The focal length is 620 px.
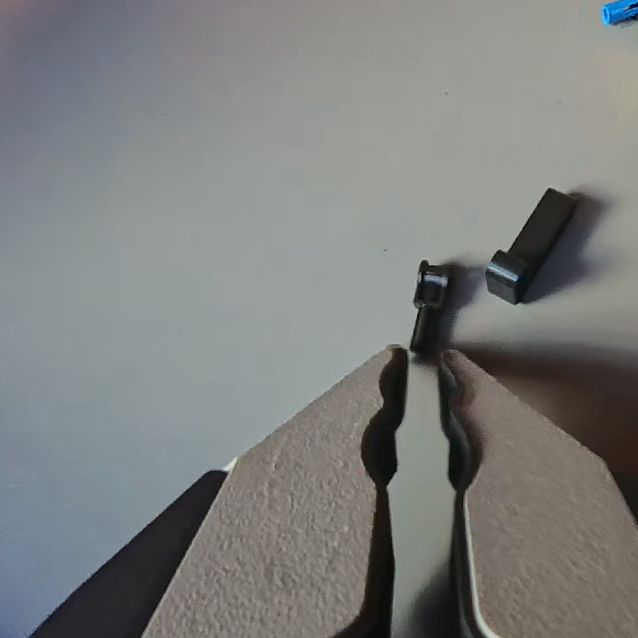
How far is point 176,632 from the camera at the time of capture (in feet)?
0.231

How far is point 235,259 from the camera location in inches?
7.15

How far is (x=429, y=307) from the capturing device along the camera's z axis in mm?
153

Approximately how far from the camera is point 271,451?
100mm

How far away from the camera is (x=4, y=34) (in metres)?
0.240

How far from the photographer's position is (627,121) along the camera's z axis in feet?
0.529

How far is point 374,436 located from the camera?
0.332 ft
